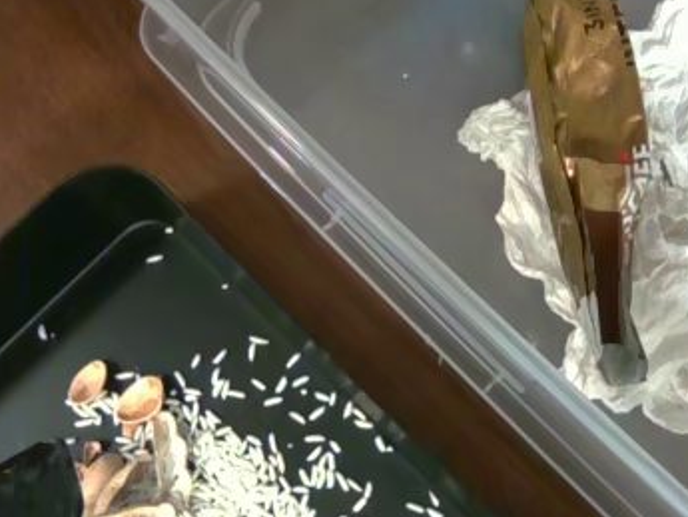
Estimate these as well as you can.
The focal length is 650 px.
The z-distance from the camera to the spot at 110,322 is 25.4 centimeters.
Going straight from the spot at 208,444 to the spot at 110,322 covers 6.0 centimeters.
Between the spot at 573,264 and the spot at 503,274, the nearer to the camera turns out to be the spot at 573,264.
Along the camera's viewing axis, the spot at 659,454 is 22.3 centimeters out.
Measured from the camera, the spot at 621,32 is 21.7 centimeters away.
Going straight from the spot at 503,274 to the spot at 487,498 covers 8.2 centimeters.
